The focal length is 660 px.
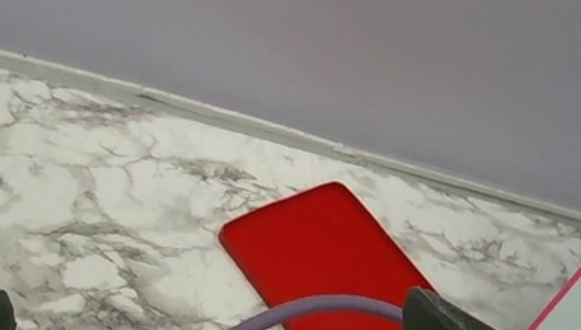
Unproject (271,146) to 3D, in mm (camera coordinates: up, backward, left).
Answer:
(22, -832, 25)

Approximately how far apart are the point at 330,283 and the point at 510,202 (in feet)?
1.260

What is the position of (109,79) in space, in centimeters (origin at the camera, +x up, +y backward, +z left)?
(10.3, -79.4, 22.1)

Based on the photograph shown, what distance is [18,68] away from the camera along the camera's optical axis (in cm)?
73.9

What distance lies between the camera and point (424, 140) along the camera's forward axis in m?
0.913

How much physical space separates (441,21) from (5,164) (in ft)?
1.661

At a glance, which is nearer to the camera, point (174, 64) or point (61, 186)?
point (61, 186)

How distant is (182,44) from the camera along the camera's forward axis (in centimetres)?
77.7

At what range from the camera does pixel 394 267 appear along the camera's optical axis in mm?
767

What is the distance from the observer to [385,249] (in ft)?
2.566

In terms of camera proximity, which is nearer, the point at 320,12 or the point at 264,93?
the point at 320,12

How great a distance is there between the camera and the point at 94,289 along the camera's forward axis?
0.587 meters

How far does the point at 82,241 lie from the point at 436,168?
530mm

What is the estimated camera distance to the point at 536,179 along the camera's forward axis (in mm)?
988

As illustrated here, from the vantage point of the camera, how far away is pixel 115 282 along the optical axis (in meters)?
0.602

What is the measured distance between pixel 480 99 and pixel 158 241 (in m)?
0.463

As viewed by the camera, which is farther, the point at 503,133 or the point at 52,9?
the point at 503,133

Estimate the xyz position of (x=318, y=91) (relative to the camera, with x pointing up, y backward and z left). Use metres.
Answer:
(0.091, -0.842, -0.033)

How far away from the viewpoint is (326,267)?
723 millimetres

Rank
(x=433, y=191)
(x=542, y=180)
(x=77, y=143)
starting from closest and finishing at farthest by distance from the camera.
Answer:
(x=77, y=143) → (x=433, y=191) → (x=542, y=180)

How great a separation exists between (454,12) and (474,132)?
19.6 cm

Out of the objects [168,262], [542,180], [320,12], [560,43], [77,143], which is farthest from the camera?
[542,180]

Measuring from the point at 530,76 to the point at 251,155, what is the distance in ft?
1.183
